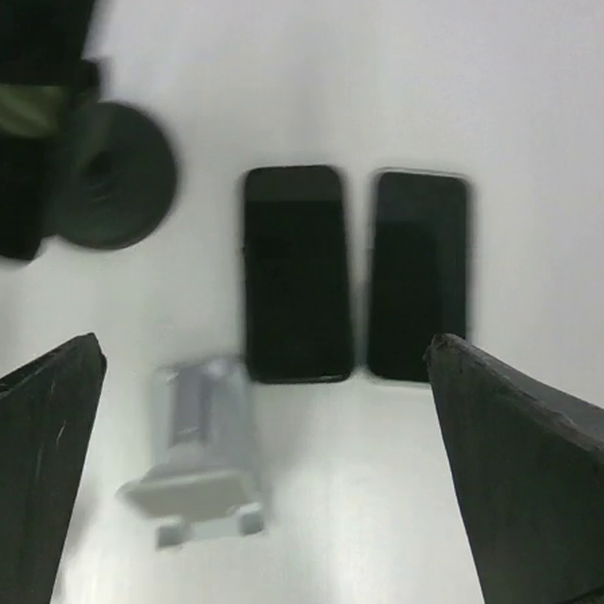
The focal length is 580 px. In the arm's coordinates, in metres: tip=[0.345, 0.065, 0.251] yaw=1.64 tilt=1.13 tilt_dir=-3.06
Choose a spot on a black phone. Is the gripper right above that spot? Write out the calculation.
Black phone: at (298, 294)
Going straight down, the gripper lands at: (273, 395)
Offset right in the picture: about 0.017 m
Offset up in the picture: about 0.066 m
Picture right, in the arm's axes = (cos(yaw), sin(yaw)) = (cos(1.64), sin(1.64)) = (-0.069, 0.998)
Picture up, in the arm's axes = (-sin(yaw), cos(yaw)) = (-0.998, -0.069)
Move = offset right * picture right + offset up * picture up = 0.017 * (-0.069, 0.998) + 0.066 * (-0.998, -0.069) = (-0.067, 0.012) m
New position = tip + move = (0.345, 0.065) + (-0.067, 0.012) = (0.278, 0.077) m
Length of the move = sqrt((-0.067)^2 + 0.012^2) = 0.068 m
Lined up (within 0.02 m)? 0.068 >= 0.02, so no
